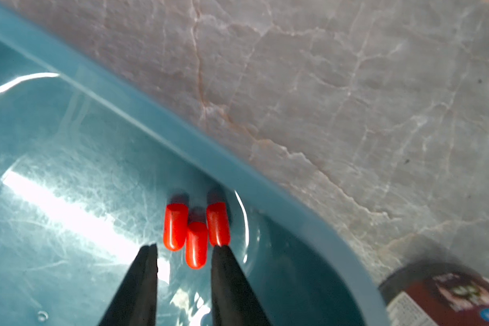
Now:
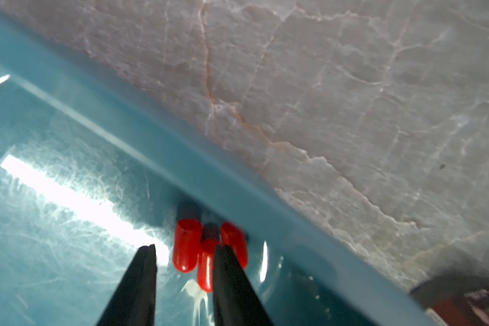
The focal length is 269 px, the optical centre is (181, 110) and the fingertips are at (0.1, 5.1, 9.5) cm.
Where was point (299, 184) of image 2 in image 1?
[281, 177]
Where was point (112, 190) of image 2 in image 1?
[109, 179]
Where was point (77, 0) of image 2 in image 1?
[90, 20]
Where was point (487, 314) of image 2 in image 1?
[451, 293]
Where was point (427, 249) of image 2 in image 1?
[400, 237]
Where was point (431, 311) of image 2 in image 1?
[403, 293]
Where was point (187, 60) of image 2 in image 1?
[182, 69]
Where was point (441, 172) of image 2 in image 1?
[406, 166]
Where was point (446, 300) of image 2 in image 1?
[418, 284]
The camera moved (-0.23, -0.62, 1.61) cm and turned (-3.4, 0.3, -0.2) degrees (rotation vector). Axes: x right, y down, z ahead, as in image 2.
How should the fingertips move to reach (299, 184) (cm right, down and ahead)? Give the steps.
Same point in image 1: (281, 177)
Lens distortion: small
Without the rotation = (281, 177) rotated by (3.4, -0.3, 0.2) degrees = (278, 161)
Disparity in y = 161 - 184 = -23 px
Pixels from centre = 161 - 110 = 51 px
Depth = (focal length * move down - pixels from centre * move ahead) / disparity = (269 * (-0.62) - 51 * 1.61) / (-23) = (-166.78 - 82.11) / (-23) = -248.89 / (-23) = 10.8 cm
Right of the camera ~ 4.7 cm
Down from the camera ~ 2.8 cm
Offset = (right, down, depth) - fingertips = (4.7, 2.8, 10.8) - (0.1, 5.1, 9.5) = (4.6, -2.3, 1.3) cm
Between the fingers? no
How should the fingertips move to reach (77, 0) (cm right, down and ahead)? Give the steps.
Same point in image 1: (90, 20)
Lens distortion: small
Without the rotation = (90, 20) rotated by (3.4, -0.3, 0.2) degrees = (87, 1)
Disparity in x = 87 - 77 = 10 px
Pixels from centre = 87 - 181 = -94 px
Depth = (focal length * move right - pixels from centre * move ahead) / disparity = (269 * (-0.23) - (-94) * 1.61) / 10 = (-61.87 - (-151.34)) / 10 = 89.47 / 10 = 8.9 cm
Right of the camera ~ -3.5 cm
Down from the camera ~ -3.4 cm
Offset = (right, down, depth) - fingertips = (-3.5, -3.4, 8.9) - (0.1, 5.1, 9.5) = (-3.6, -8.5, -0.6) cm
Between the fingers? no
